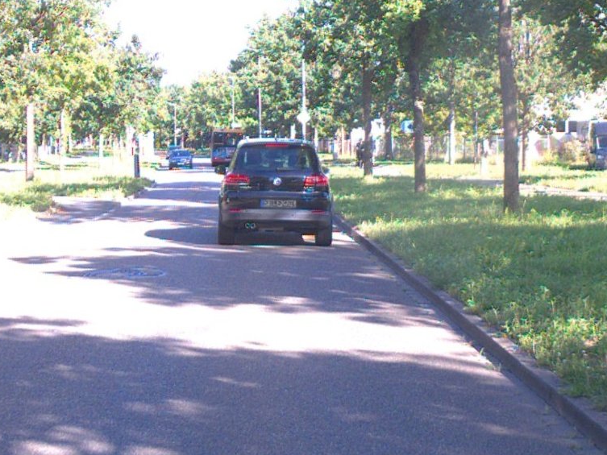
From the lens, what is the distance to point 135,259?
706 inches

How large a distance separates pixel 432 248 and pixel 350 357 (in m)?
7.51

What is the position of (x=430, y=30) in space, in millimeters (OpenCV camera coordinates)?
(3320, -4937, 33948)

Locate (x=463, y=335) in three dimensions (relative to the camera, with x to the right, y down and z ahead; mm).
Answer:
(1348, 865, 11077)

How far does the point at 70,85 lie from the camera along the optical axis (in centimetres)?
5627

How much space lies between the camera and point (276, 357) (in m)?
9.87

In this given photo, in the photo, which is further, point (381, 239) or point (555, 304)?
point (381, 239)

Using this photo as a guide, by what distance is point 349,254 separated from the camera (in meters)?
19.2

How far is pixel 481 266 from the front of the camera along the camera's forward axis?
545 inches

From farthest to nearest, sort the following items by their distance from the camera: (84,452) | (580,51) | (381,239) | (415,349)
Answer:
(580,51), (381,239), (415,349), (84,452)

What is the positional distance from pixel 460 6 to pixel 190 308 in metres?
19.5

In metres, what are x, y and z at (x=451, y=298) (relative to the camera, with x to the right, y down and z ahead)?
(1.45, 0.66, 12.82)

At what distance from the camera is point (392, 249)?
18.8m

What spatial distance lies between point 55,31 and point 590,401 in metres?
41.9

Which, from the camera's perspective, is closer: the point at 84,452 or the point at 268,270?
the point at 84,452

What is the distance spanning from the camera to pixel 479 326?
36.3ft

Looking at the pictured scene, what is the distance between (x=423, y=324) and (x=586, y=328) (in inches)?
94.4

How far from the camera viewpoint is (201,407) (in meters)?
7.92

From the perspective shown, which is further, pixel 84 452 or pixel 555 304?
pixel 555 304

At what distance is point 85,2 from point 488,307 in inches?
1413

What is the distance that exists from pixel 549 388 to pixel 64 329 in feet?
14.9

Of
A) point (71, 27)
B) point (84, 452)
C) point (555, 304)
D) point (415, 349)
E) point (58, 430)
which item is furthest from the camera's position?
point (71, 27)

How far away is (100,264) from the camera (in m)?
17.7
